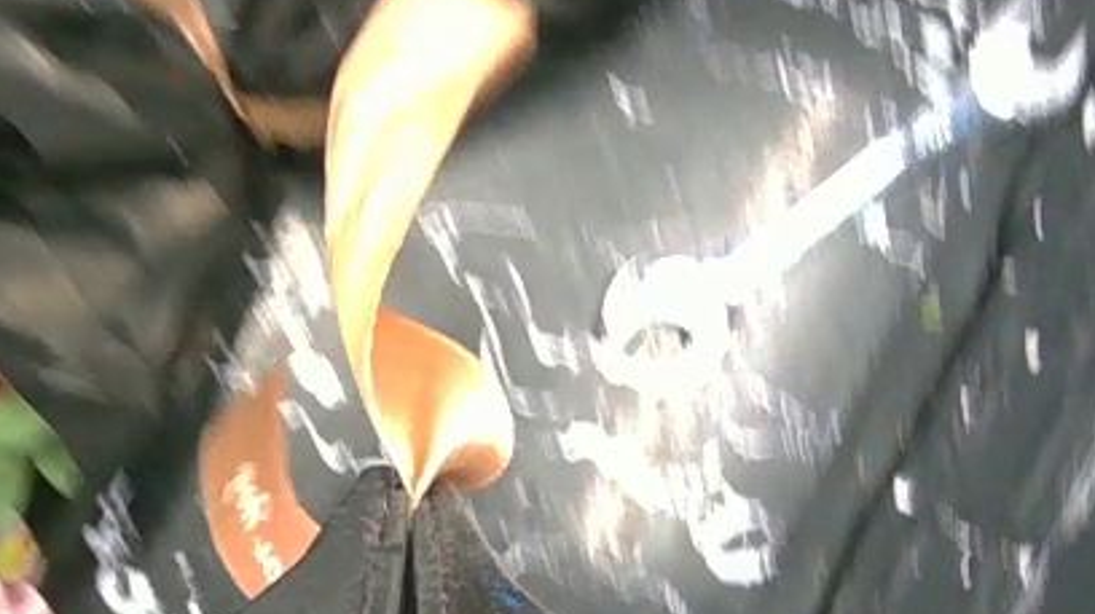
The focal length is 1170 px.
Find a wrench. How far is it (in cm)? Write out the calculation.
Location: (677, 296)
Endpoints: (598, 364), (1044, 56)
Apparent size = √((1044 - 598)² + (364 - 56)²) = 542 px
Real size ≈ 21.5 cm
Depth = focal length × real size / apparent size = 1170 × 21.5 / 542 = 46.4 cm
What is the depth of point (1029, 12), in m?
0.453
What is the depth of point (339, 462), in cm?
43.2
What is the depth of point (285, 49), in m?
0.380
